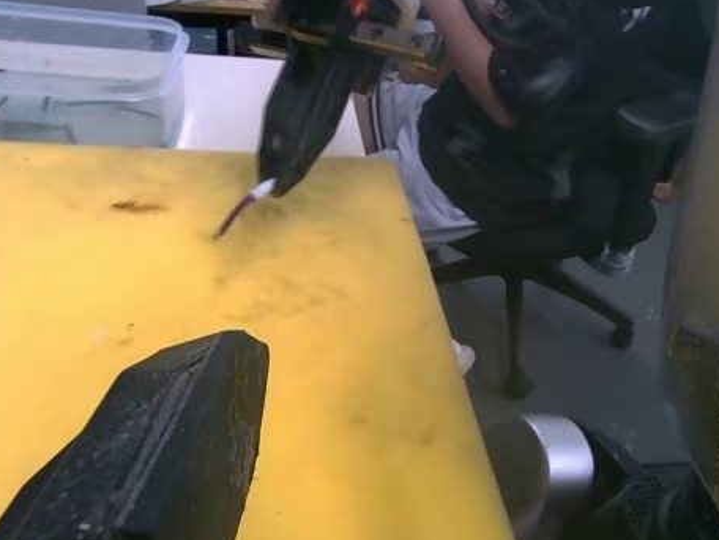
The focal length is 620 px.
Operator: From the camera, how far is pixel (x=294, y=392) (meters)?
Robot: 0.259 m
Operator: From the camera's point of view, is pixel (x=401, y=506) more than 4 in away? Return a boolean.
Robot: True
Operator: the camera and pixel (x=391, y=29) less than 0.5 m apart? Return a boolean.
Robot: True
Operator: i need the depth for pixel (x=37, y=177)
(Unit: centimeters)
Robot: 38.3 cm
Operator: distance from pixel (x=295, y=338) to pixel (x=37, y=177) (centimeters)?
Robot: 20.6 cm
